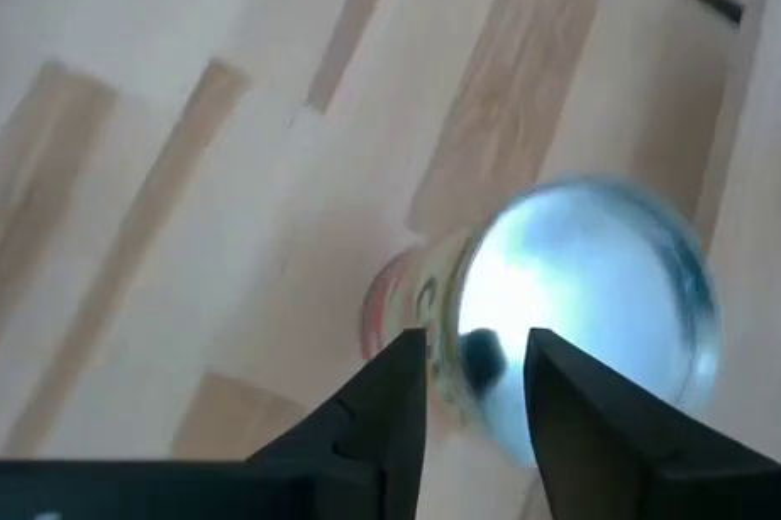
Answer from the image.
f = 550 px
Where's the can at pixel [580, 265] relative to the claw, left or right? Right.
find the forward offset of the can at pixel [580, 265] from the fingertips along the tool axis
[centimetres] 2.1 centimeters.
